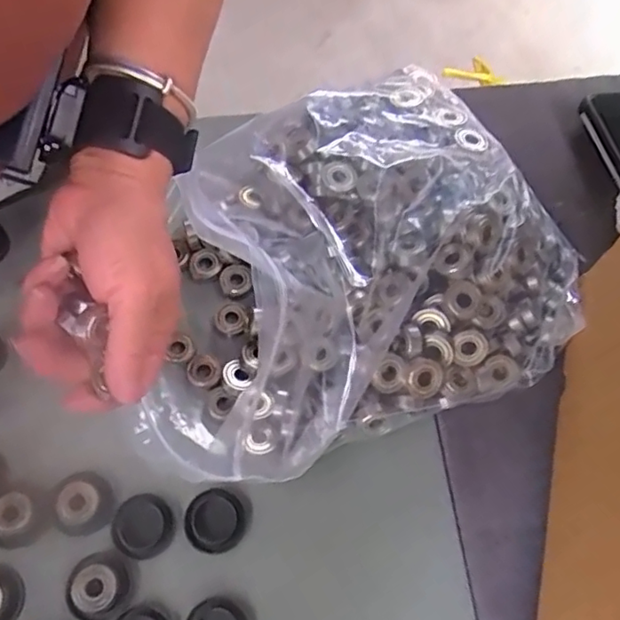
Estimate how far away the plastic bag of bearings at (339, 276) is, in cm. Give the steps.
Edge pixels: (140, 430), (577, 256)
Actual span ≈ 28.1 cm
Span in the image = √((577 - 140)² + (430 - 256)²) = 470 px
Focal length ≈ 580 px
Depth = focal length · actual span / span in the image = 580 · 28.1 / 470 = 34.7 cm
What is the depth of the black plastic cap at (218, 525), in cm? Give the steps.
Edge pixels: (215, 488), (215, 553)
Actual span ≈ 3.5 cm
Span in the image = 553 - 488 = 65 px
Depth = focal length · actual span / span in the image = 580 · 3.5 / 65 = 31.2 cm
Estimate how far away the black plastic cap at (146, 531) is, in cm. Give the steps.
Edge pixels: (142, 493), (142, 560)
Actual span ≈ 3.6 cm
Span in the image = 560 - 493 = 67 px
Depth = focal length · actual span / span in the image = 580 · 3.6 / 67 = 31.2 cm
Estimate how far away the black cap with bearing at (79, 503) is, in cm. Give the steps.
Edge pixels: (83, 472), (83, 535)
Actual span ≈ 3.4 cm
Span in the image = 535 - 472 = 63 px
Depth = focal length · actual span / span in the image = 580 · 3.4 / 63 = 31.3 cm
